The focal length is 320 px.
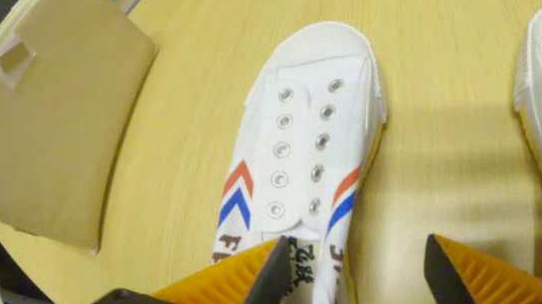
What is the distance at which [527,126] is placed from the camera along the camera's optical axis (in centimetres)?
13.4

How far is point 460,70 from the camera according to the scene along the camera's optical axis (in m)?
0.179

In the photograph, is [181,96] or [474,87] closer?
[474,87]

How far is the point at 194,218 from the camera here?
23.1 centimetres

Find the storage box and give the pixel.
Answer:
(46, 113)

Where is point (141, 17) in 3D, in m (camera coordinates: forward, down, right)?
(0.437, -0.219, -0.218)

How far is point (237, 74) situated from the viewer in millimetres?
273

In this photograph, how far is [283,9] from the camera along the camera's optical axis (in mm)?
294

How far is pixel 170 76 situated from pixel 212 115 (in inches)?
3.93

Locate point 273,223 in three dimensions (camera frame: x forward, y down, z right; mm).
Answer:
(157, 40, -1)

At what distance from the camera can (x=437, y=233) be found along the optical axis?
0.151 meters

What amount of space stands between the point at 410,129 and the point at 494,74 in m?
0.072

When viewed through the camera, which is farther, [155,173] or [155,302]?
[155,173]

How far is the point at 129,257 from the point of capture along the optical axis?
25.0 centimetres

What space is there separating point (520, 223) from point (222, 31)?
1.064 feet

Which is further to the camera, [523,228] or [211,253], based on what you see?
[211,253]

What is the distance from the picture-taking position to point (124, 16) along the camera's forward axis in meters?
0.305

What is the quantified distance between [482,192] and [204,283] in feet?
0.471
